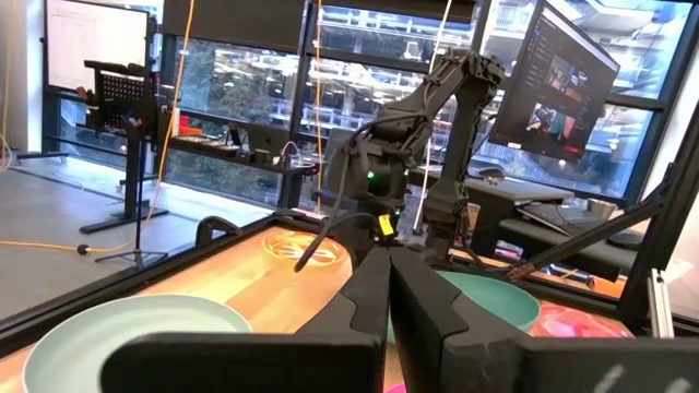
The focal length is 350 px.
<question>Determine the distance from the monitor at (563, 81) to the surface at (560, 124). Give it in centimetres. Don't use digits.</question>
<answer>Fifteen centimetres.</answer>
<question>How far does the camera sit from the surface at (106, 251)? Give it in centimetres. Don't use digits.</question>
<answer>Two hundred thirty-nine centimetres.</answer>
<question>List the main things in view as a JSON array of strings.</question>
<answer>["black gripper", "black robot arm", "pale plate", "green bowl", "wooden work surface", "screens", "desks", "orange cables", "large windows"]</answer>
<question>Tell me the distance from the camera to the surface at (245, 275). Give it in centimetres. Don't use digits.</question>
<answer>Fifty-five centimetres.</answer>
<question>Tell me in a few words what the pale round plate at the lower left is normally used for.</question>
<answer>Serving food</answer>
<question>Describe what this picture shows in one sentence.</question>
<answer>A black gripper reaches over a light wooden work surface holding dishes, with a black robot arm opposite and desks and screens in front of large windows behind it.</answer>
